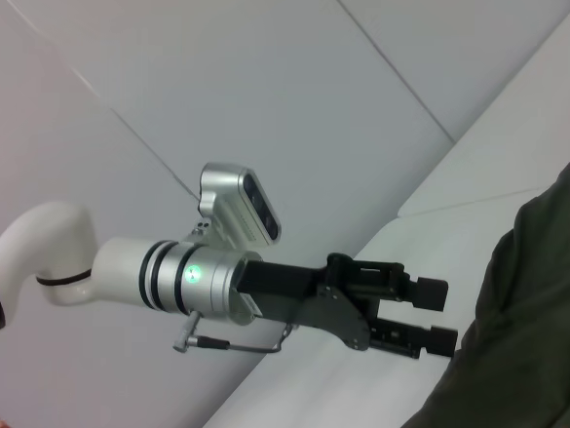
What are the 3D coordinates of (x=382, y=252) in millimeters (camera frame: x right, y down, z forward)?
(146, 58, 881)

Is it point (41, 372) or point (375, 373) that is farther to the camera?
point (41, 372)

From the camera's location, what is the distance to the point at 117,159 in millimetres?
923

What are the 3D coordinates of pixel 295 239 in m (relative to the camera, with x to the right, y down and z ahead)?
(0.018, 0.044, 1.010)

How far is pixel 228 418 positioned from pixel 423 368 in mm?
384

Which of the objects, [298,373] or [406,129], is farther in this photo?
[406,129]

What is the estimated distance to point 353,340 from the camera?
0.462 m

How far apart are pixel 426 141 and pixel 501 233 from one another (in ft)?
1.552

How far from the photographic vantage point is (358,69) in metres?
1.051

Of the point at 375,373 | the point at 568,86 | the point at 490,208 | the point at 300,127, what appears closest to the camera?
the point at 375,373

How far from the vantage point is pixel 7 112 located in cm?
87.4

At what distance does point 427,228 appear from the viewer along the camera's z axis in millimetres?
820

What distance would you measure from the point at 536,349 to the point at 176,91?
0.703 m

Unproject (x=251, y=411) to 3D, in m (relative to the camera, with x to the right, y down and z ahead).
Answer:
(-0.043, 0.259, 0.775)

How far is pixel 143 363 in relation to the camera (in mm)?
923

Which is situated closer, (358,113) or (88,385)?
(88,385)

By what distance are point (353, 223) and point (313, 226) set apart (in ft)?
0.246

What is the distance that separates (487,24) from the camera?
1.130m

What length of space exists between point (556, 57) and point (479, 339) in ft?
2.377

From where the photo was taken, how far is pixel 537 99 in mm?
908

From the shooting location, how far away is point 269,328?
0.986 m

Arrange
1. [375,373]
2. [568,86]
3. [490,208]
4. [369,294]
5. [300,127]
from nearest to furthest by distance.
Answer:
[369,294], [375,373], [490,208], [568,86], [300,127]

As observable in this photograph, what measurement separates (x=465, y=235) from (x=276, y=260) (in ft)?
1.236
